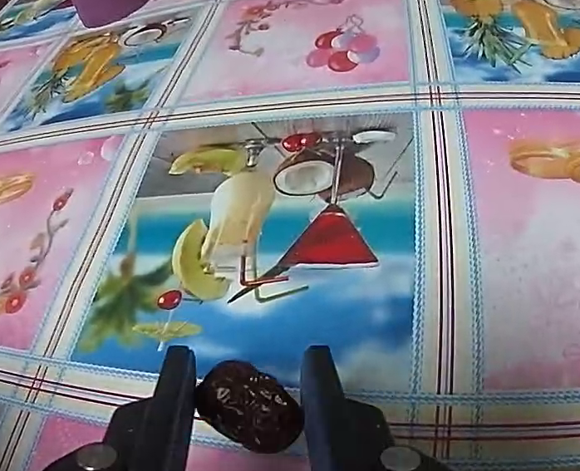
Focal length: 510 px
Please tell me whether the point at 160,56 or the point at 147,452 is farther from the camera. the point at 160,56
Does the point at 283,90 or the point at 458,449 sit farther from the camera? the point at 283,90
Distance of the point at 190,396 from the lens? about 0.105 m
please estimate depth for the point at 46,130 about 0.288 m
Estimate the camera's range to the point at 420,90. about 0.232 m
